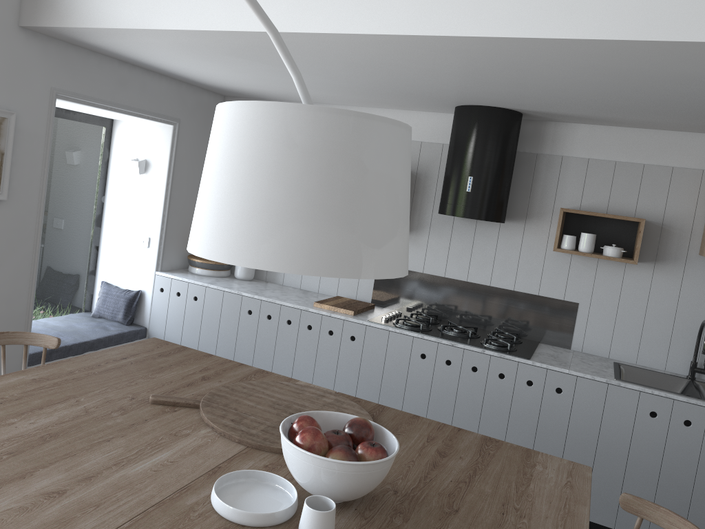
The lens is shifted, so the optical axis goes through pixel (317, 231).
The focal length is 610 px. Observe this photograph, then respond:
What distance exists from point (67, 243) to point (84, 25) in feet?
6.46

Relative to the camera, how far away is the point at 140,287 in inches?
180

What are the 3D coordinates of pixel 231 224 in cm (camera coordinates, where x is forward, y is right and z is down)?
(106, -15, -1)

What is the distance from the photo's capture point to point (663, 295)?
3.59 metres

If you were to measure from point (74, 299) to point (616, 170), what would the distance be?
3.87m

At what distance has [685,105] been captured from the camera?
2836mm

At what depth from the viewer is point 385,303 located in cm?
433

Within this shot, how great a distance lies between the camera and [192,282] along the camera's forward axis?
4348mm

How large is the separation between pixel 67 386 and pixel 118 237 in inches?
106

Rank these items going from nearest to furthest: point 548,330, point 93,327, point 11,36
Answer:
point 11,36 → point 548,330 → point 93,327

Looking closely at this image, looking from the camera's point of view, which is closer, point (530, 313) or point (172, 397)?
point (172, 397)

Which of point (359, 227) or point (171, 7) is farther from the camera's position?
point (171, 7)

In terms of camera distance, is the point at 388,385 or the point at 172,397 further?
the point at 388,385

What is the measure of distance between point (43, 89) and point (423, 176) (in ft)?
8.00

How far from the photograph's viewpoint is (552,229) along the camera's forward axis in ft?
12.6

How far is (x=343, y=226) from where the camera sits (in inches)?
41.1

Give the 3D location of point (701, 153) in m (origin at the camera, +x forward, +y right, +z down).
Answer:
(3.51, 2.21, -0.45)

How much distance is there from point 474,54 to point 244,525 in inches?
74.7

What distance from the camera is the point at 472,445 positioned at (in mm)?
2059

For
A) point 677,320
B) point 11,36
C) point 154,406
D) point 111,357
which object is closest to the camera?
point 154,406

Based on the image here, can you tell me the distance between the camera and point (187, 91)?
449 cm

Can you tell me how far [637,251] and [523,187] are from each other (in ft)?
2.60

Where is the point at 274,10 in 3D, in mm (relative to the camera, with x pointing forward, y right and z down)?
(2525, -182, -918)
